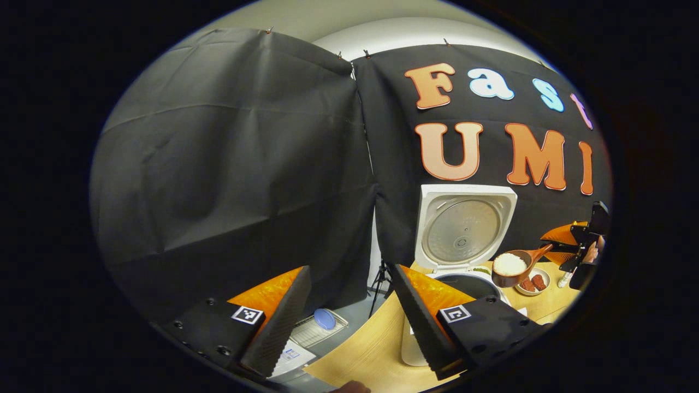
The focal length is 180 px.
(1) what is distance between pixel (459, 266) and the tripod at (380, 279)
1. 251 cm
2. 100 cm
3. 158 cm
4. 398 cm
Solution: 2. 100 cm
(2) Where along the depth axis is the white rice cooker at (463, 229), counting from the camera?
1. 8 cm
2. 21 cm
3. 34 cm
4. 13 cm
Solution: 3. 34 cm
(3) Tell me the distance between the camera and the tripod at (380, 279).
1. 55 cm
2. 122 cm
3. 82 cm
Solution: 2. 122 cm
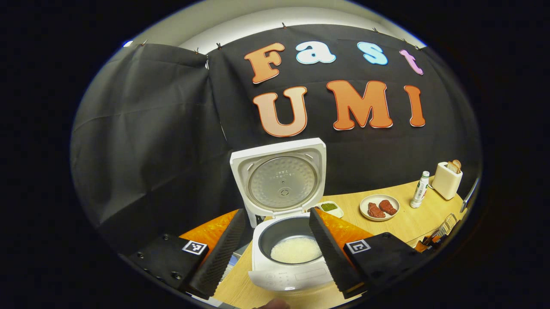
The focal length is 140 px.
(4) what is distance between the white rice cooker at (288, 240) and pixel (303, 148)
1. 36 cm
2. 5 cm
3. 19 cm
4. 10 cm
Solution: 1. 36 cm
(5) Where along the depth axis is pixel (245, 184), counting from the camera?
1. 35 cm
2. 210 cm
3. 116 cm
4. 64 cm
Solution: 1. 35 cm
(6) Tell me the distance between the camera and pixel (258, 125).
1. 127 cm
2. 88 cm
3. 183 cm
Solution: 2. 88 cm
